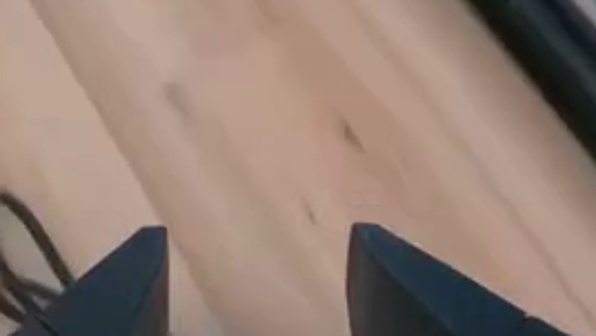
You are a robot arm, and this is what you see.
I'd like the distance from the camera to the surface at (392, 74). 242 millimetres
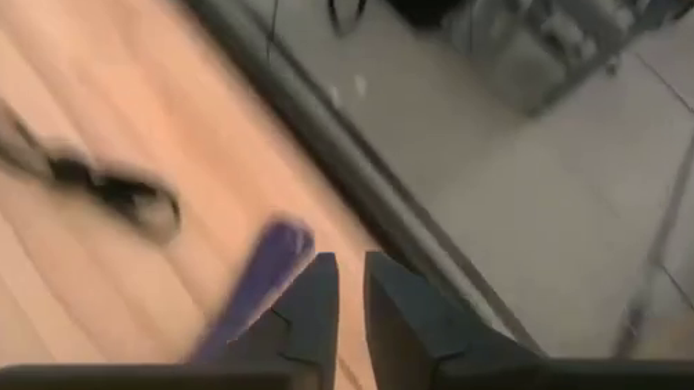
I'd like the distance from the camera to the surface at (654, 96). 3365 millimetres
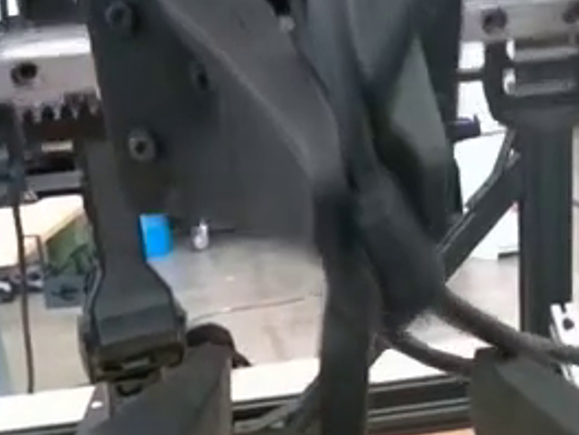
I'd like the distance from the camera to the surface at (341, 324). 94 millimetres
